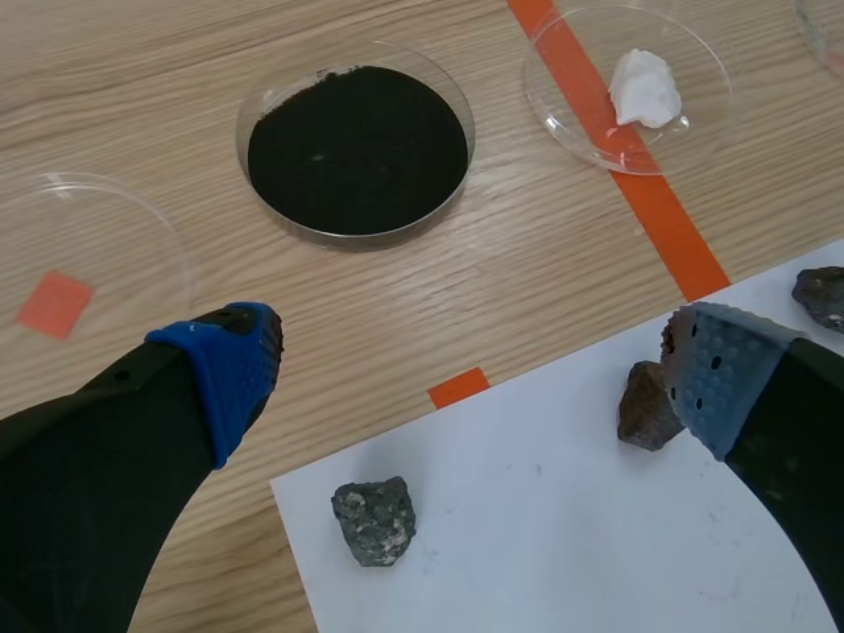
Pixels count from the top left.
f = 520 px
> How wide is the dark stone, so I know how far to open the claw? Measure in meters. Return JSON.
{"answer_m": 0.021}
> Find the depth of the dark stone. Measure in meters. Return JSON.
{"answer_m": 0.140}
